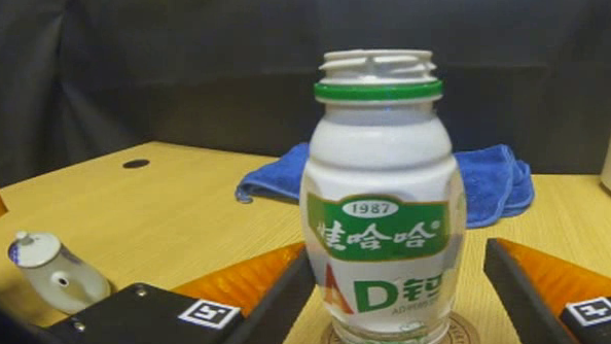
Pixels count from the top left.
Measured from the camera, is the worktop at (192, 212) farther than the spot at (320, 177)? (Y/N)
Y
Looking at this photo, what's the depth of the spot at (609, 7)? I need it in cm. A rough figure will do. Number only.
24
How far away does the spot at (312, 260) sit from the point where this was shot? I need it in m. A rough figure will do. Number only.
0.13
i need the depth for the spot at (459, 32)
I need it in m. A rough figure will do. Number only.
0.36
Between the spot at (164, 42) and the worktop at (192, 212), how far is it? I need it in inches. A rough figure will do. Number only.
16
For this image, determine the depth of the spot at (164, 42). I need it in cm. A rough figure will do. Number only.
57
